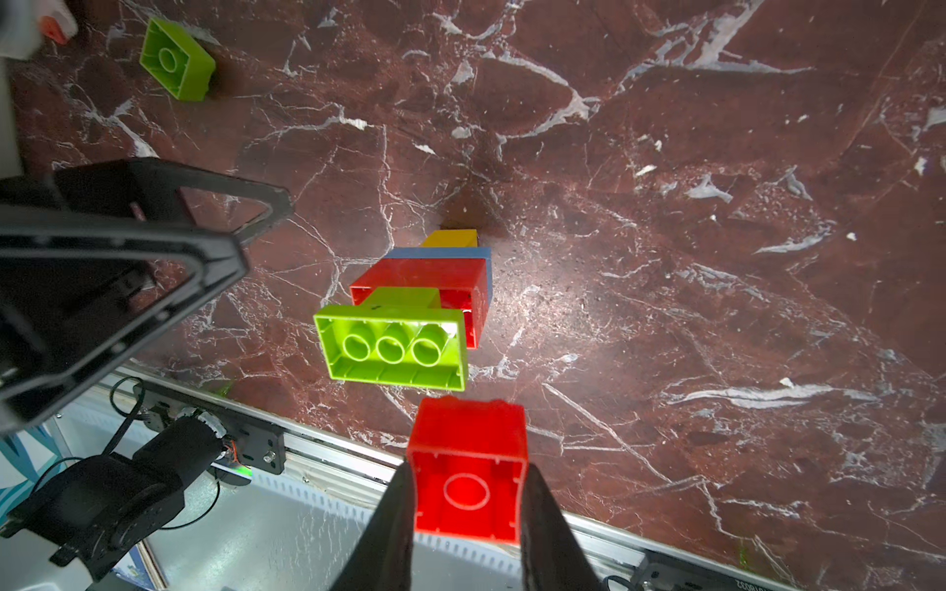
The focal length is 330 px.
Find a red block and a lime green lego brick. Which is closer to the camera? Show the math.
Red block: at (468, 450), depth ≈ 8.7 cm
Lime green lego brick: at (175, 60), depth ≈ 23.1 cm
Compare the depths: 8.7 < 23.1
Closer: red block
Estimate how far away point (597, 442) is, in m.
0.298
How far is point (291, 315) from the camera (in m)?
0.317
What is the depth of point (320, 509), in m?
0.429
